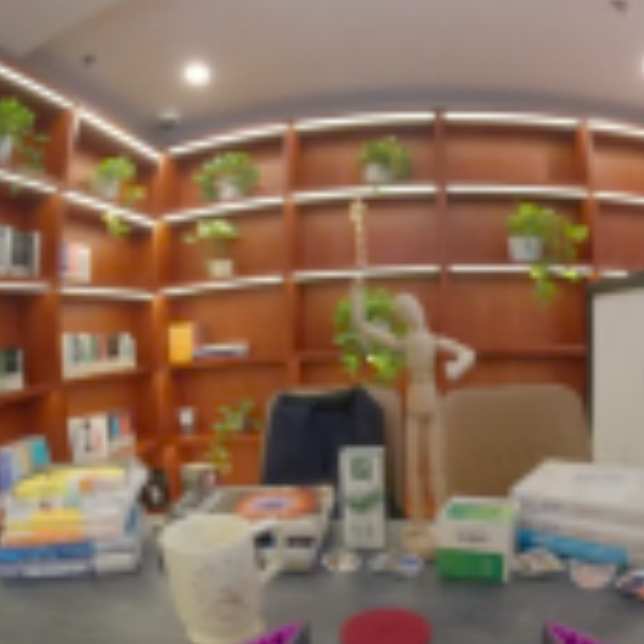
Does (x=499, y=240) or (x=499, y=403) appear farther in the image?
(x=499, y=240)

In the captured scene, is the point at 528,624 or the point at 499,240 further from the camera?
the point at 499,240

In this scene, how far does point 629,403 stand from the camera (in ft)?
3.518

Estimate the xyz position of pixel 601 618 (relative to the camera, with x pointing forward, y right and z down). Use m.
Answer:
(0.344, 0.255, 0.269)

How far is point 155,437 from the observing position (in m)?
2.681

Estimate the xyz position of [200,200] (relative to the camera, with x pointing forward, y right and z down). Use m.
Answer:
(2.842, -0.738, -0.745)

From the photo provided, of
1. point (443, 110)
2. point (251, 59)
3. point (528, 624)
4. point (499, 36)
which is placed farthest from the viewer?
point (443, 110)

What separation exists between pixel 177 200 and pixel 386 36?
5.001 ft

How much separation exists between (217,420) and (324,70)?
1.989 metres

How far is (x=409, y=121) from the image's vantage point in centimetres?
252.6

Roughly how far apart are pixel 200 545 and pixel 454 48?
234.1 cm

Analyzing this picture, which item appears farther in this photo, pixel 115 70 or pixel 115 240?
pixel 115 240

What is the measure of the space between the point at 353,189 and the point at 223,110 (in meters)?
0.937

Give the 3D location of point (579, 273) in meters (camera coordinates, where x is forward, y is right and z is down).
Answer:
(2.314, 1.296, -0.301)

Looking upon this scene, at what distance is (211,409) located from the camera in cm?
279.1

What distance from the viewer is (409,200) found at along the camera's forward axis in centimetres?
257.7

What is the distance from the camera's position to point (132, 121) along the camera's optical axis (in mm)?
2469

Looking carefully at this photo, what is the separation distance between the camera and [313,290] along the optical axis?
2.679m

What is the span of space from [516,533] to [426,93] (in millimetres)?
2531

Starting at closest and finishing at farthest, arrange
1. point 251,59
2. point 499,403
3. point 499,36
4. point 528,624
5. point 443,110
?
point 528,624
point 499,403
point 499,36
point 251,59
point 443,110

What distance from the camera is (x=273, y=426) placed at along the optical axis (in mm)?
1246

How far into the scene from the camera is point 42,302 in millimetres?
1884

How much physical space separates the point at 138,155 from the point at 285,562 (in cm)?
265.3
